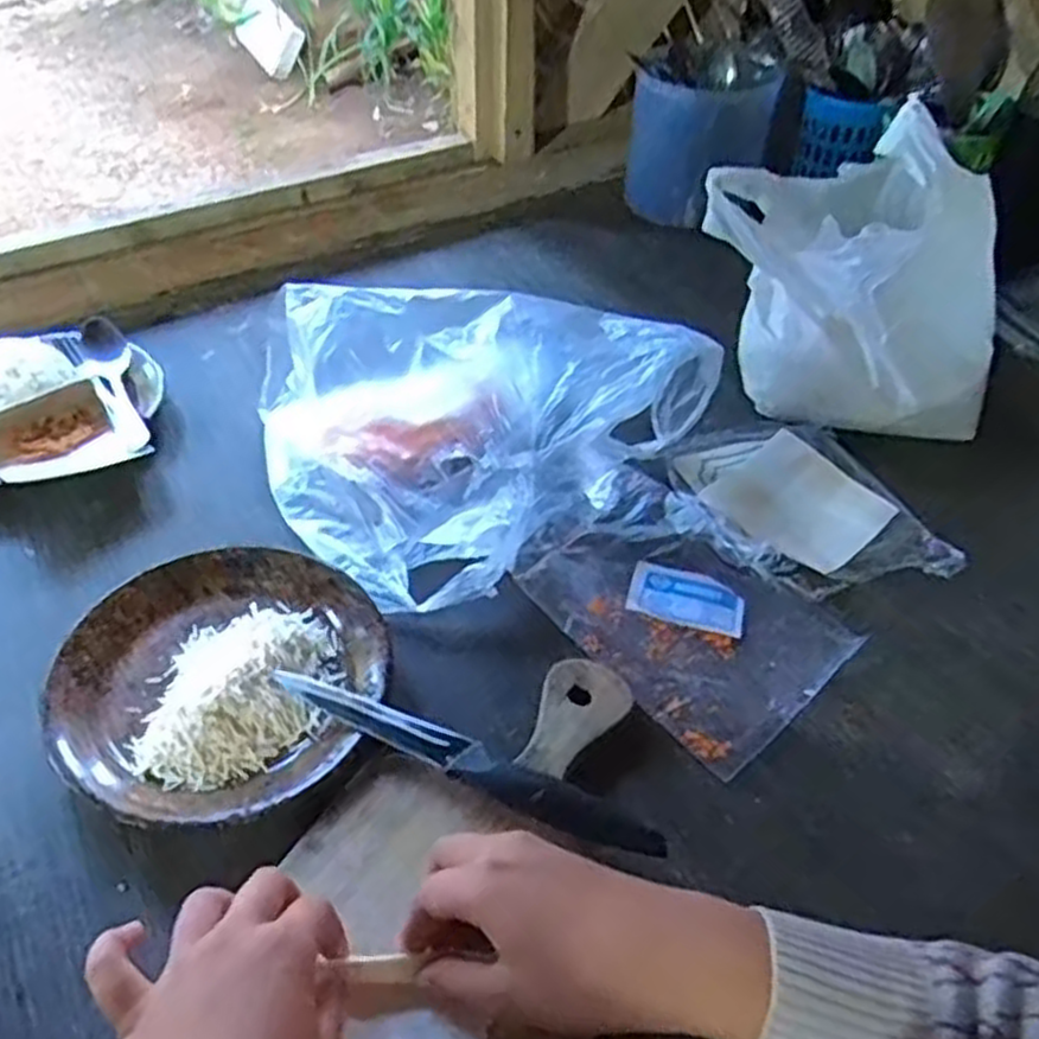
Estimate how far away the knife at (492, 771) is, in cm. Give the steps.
Opposite edges: (275, 673), (666, 854)
True size across the view ≈ 22.1 cm
Size in pixels = √((666 − 275)² + (854 − 673)²) = 431 px
Focal length ≈ 890 px
Distance from the camera = focal length × true size / size in pixels = 890 × 22.1 / 431 = 45.6 cm
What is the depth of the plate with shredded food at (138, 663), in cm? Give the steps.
Opposite edges: (43, 686), (387, 686)
True size across the view ≈ 19.3 cm
Size in pixels = 387 − 43 = 344 px
Distance from the camera = focal length × true size / size in pixels = 890 × 19.3 / 344 = 49.9 cm
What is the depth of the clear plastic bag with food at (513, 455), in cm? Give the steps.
Opposite edges: (259, 398), (712, 398)
True size across the view ≈ 32.1 cm
Size in pixels = 712 − 259 = 453 px
Distance from the camera = focal length × true size / size in pixels = 890 × 32.1 / 453 = 63.1 cm
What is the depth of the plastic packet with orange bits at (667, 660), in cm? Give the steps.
Opposite edges: (544, 555), (758, 756)
True size across the view ≈ 18.1 cm
Size in pixels = √((758 − 544)² + (756 − 555)²) = 294 px
Distance from the camera = focal length × true size / size in pixels = 890 × 18.1 / 294 = 54.8 cm
